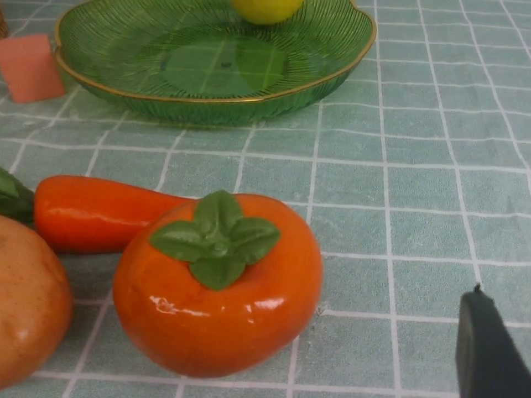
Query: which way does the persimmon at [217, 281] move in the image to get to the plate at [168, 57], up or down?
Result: up
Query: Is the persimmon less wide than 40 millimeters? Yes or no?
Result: no
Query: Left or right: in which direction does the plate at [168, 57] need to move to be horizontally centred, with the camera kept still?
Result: right
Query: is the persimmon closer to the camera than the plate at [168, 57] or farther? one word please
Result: closer
